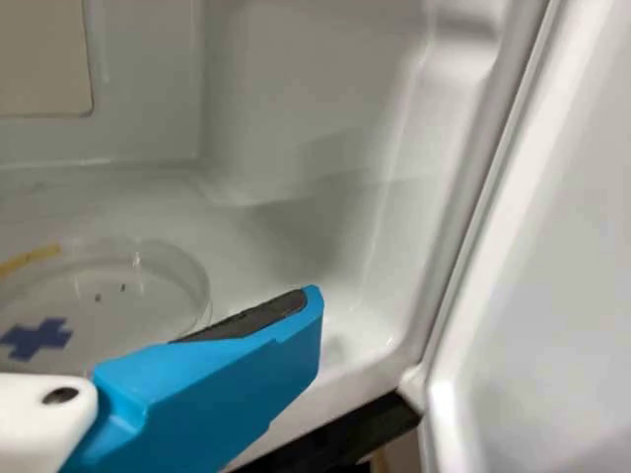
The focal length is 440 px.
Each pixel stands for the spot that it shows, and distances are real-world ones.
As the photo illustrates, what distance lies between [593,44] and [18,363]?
221 millimetres

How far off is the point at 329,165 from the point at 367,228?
40mm

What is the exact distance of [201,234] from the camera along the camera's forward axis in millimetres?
268

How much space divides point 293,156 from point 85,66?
0.500 ft

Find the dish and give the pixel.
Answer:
(109, 302)

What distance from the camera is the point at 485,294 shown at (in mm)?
170

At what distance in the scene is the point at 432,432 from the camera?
180 mm

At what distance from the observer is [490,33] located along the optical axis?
149 millimetres

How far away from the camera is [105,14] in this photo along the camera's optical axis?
0.277 meters

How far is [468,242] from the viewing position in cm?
17.4

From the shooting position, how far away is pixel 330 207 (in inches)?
9.21

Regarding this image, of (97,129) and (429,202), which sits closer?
(429,202)

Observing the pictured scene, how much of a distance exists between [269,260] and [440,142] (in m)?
0.121

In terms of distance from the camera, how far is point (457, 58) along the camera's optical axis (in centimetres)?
16.0

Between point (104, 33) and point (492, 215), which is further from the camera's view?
point (104, 33)

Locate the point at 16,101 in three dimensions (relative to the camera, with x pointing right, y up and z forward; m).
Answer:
(-0.187, 0.084, 0.278)

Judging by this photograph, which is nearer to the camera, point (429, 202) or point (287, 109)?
point (429, 202)

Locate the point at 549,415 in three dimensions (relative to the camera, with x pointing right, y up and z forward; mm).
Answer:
(74, -57, 141)
